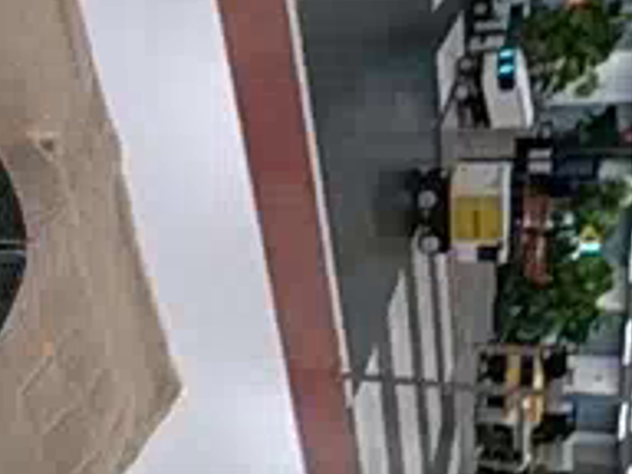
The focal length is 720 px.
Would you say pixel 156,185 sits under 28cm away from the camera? No.
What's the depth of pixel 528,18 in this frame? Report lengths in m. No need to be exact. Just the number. 9.01
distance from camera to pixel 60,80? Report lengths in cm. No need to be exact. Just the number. 34
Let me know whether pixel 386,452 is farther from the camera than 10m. No.
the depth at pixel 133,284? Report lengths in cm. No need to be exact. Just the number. 40
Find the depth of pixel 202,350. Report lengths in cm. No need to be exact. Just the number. 50
